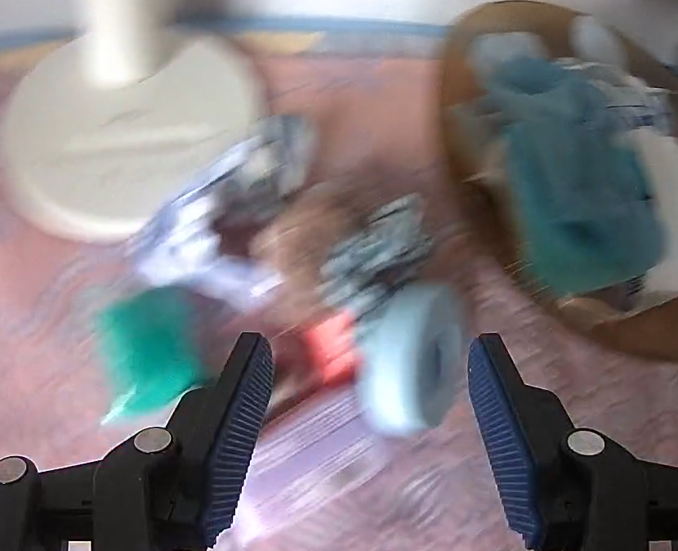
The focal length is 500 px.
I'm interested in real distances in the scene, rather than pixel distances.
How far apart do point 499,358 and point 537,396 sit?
0.016 metres

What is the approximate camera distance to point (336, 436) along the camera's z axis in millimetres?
208

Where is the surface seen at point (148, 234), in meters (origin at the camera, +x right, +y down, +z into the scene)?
(-0.083, -0.016, 0.207)

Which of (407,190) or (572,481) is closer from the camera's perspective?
(572,481)

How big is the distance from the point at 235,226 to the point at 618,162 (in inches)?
8.00

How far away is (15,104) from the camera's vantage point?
239 millimetres

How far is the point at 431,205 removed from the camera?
29.3cm

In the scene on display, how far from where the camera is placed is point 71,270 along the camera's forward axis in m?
0.225

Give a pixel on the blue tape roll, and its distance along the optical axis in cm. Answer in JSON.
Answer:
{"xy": [412, 366], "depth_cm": 19.8}

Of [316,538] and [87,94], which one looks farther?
[87,94]

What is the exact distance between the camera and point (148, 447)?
77 millimetres

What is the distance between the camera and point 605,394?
26.8 cm

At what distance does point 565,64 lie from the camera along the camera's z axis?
10.41 inches

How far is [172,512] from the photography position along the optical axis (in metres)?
0.069

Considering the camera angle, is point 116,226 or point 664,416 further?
point 664,416

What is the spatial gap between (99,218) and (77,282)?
0.109 feet

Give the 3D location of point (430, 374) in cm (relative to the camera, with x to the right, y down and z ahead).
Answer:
(3.9, 4.3, 21.3)

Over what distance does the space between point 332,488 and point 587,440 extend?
149 mm
